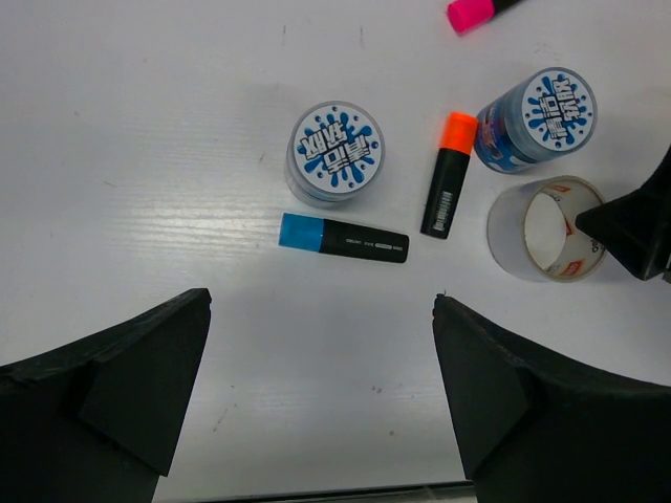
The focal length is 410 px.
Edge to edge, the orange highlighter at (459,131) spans 0.025 meters.
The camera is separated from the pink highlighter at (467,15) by 0.342 meters.
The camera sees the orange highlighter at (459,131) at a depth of 0.339 meters.
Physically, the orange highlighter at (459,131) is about 0.103 meters in length.
